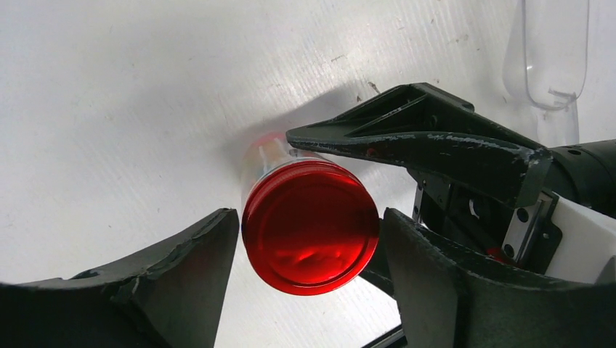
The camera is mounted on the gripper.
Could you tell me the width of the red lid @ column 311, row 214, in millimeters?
About 60 mm across.
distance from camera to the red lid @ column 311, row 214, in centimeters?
Its depth is about 13.4 cm.
